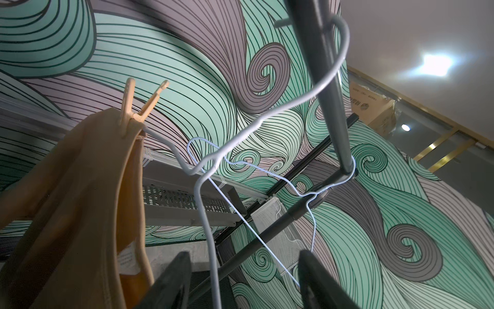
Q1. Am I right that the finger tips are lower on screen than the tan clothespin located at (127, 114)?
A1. yes

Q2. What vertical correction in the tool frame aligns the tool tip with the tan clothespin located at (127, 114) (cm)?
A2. 4.8 centimeters up

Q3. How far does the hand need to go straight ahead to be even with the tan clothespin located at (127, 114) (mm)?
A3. roughly 103 millimeters

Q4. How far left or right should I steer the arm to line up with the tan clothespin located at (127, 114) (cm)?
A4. 11.1 centimeters to the left

